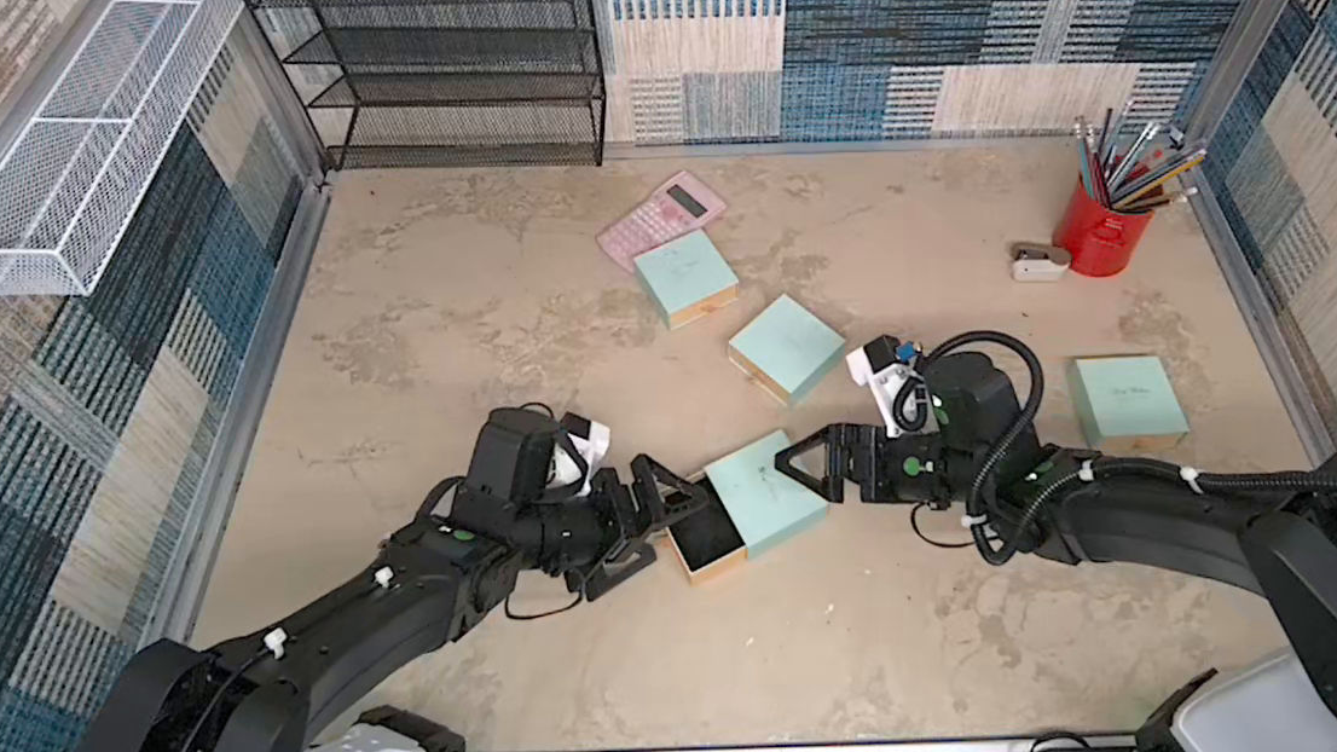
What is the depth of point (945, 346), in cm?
83.3
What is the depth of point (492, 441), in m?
0.696
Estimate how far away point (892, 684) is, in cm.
81.5
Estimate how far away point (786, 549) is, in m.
0.894
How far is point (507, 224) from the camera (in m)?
1.158
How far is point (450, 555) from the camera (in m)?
0.638
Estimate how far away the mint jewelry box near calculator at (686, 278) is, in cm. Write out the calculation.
Opposite edges: (646, 295), (727, 260)
Actual size ≈ 10.2 cm
Size in the image = √((727 - 646)² + (295 - 260)²) = 88 px
Focal length ≈ 920 px
Depth = focal length × actual size / size in the image = 920 × 10.2 / 88 = 106.6 cm
